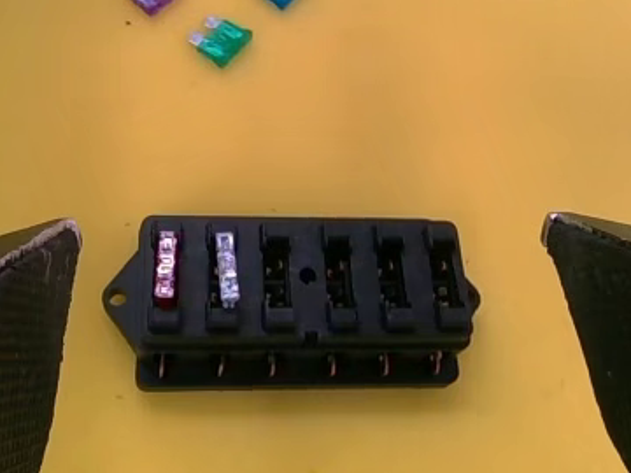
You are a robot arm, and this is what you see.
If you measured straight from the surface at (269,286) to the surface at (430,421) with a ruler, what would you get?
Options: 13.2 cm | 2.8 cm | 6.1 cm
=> 6.1 cm
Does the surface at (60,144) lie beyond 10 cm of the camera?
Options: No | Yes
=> Yes
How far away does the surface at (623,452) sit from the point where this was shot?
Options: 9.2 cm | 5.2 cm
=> 9.2 cm
